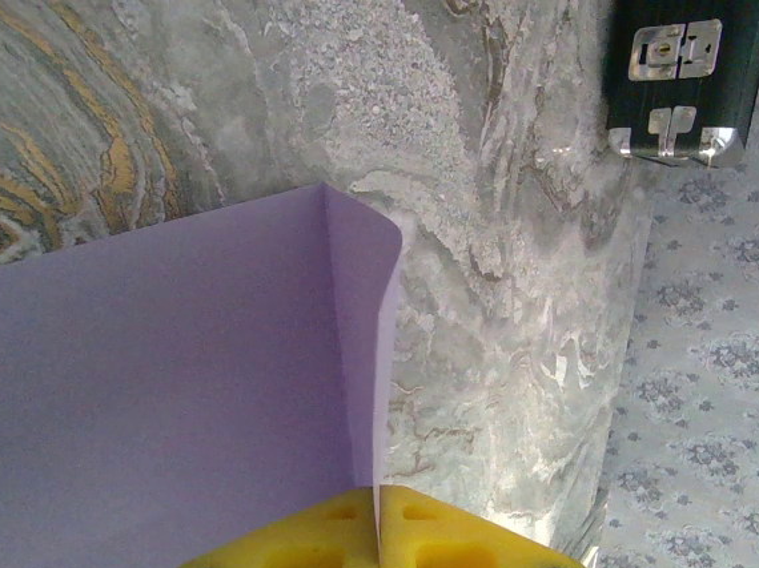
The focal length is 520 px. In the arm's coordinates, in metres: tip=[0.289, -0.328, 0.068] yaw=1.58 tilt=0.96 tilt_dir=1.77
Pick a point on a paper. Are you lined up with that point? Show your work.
Paper: pixel (156, 391)
Going straight down, the gripper lands at: (207, 437)
Gap right in the image ≈ -0.010 m
Gap up in the image ≈ 0.015 m
Image right, in the arm's axes = (cos(yaw), sin(yaw)) = (cos(1.58), sin(1.58)) = (-0.009, 1.000)
Image up, in the arm's axes = (-sin(yaw), cos(yaw)) = (-1.000, -0.009)
Move = gap right * image right + gap up * image up = -0.010 * (-0.009, 1.000) + 0.015 * (-1.000, -0.009) = (-0.015, -0.010) m
Goal = tip + move = (0.289, -0.328) + (-0.015, -0.010) = (0.274, -0.338) m
Length of the move = sqrt((-0.015)^2 + (-0.010)^2) = 0.018 m
Lined up (within 0.02 m)? 0.018 < 0.02, so yes
